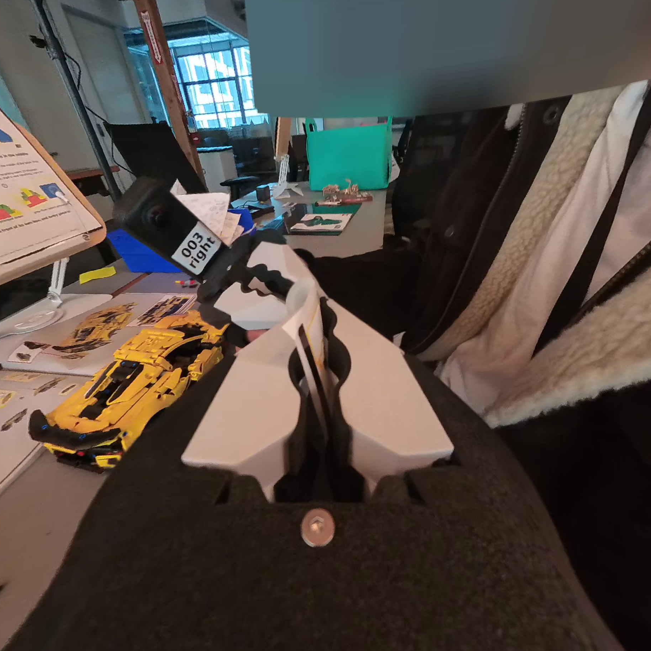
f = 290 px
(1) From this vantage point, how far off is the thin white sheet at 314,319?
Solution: 10.7 cm
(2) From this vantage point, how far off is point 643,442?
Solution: 12.7 cm
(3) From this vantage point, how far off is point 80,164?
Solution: 391.5 cm
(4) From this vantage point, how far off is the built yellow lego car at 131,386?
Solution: 31.0 cm
